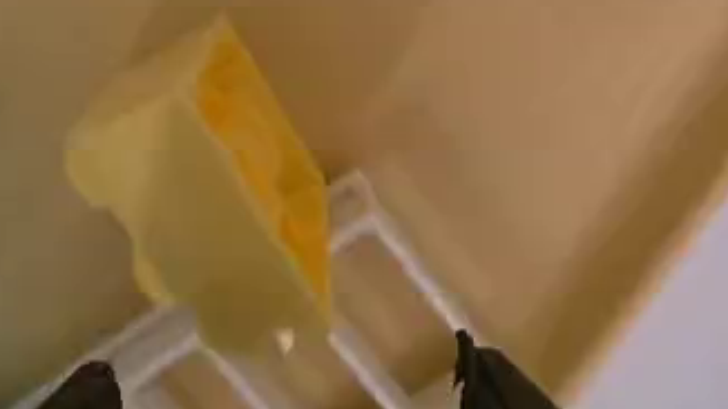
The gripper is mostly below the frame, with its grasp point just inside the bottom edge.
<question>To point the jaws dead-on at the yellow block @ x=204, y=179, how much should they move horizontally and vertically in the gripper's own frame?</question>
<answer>Left 0.9cm; up 2.4cm.</answer>
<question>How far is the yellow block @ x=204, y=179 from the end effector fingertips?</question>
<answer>Approx. 2.7cm.</answer>
